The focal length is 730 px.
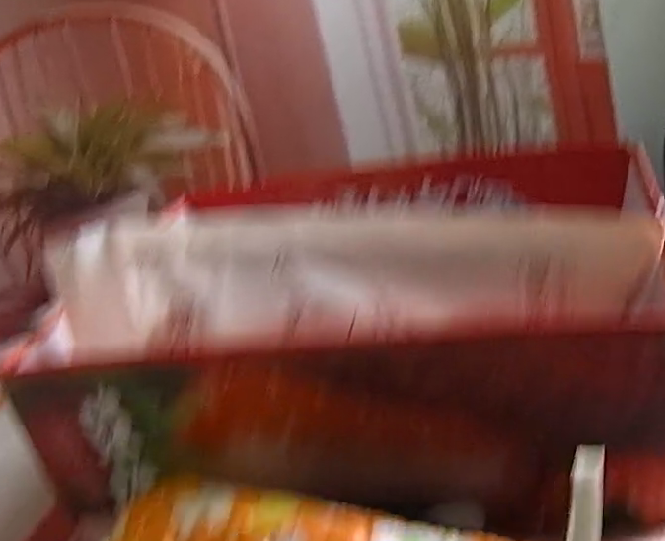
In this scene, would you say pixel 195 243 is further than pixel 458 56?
No

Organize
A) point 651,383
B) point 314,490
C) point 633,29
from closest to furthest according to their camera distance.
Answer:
point 651,383
point 314,490
point 633,29

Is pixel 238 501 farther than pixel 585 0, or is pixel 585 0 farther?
pixel 585 0

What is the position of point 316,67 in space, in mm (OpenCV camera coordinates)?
(-23, -265, 931)

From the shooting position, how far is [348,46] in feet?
3.048

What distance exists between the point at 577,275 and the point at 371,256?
0.324ft

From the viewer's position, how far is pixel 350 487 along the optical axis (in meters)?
0.300

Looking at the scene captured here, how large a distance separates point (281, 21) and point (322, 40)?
0.058m

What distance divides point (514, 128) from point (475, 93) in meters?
0.078

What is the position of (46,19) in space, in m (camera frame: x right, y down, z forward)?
(-0.351, -0.328, 0.835)

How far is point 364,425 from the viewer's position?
0.932ft

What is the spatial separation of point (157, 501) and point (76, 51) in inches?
28.63

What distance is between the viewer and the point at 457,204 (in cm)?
47.6

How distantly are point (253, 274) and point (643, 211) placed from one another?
0.207m

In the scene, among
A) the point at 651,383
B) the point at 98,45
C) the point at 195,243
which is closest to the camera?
the point at 651,383

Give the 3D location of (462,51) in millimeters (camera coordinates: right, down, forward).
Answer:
(169, -301, 956)

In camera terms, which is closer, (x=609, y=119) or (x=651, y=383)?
(x=651, y=383)

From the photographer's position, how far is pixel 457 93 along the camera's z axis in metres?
0.976

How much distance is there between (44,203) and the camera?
2.995 feet

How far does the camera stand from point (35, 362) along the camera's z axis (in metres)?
0.334

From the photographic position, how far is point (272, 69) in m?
0.922

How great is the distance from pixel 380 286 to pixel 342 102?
2.110ft

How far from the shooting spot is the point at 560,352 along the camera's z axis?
0.807 feet
